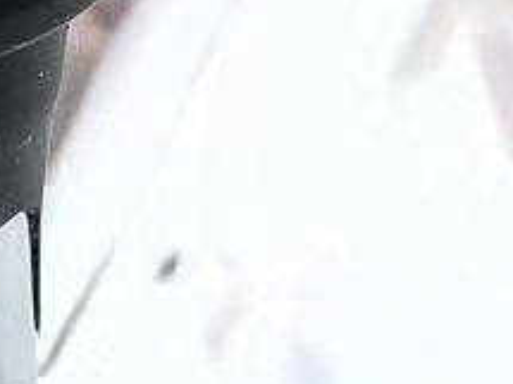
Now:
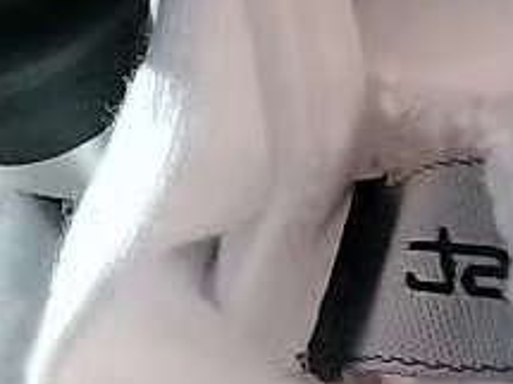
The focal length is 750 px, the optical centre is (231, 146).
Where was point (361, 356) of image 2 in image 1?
out of view
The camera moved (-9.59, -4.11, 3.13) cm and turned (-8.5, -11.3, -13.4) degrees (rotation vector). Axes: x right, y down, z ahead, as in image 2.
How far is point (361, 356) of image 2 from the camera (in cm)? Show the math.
Same point in image 1: out of view, so can't triangulate
Depth by eye ~ 8.6 cm
